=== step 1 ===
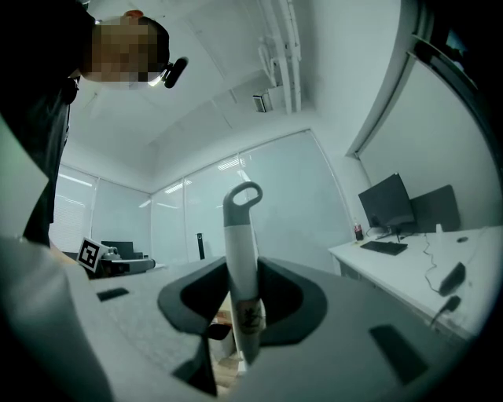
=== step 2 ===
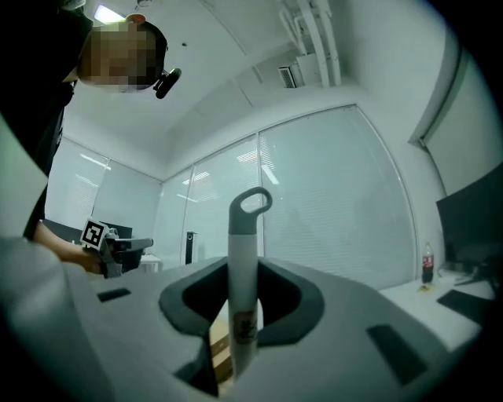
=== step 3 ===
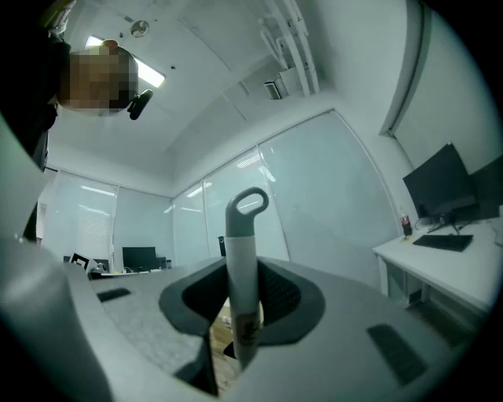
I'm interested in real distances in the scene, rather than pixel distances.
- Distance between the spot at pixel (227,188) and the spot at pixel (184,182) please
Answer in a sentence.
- Going straight from the spot at pixel (227,188) to the spot at pixel (184,182) covers 1.19 m.
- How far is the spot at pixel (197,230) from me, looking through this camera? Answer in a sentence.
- The picture puts the spot at pixel (197,230) at a depth of 1.84 m.
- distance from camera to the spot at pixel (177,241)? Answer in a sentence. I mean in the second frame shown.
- The spot at pixel (177,241) has a depth from the camera of 1.43 m.
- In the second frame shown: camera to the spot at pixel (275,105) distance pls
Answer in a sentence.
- From the lens, the spot at pixel (275,105) is about 1.23 m away.
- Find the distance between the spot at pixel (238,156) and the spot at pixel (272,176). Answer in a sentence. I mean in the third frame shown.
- Going straight from the spot at pixel (238,156) to the spot at pixel (272,176) covers 0.65 m.
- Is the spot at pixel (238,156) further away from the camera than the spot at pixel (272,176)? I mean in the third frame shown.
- Yes.
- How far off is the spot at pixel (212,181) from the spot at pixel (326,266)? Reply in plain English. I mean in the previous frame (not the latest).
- Straight-line distance, the spot at pixel (326,266) to the spot at pixel (212,181): 1.39 m.
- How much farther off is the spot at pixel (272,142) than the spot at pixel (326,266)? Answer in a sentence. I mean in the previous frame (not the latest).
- The additional distance from the camera to the spot at pixel (272,142), beyond the spot at pixel (326,266), is 0.47 m.
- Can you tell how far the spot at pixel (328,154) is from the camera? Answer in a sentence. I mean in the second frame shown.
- The distance from the camera to the spot at pixel (328,154) comes out to 0.82 m.
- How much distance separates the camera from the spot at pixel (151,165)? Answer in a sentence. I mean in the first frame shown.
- The spot at pixel (151,165) has a depth from the camera of 2.33 m.
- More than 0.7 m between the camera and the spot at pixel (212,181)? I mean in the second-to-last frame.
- Yes.
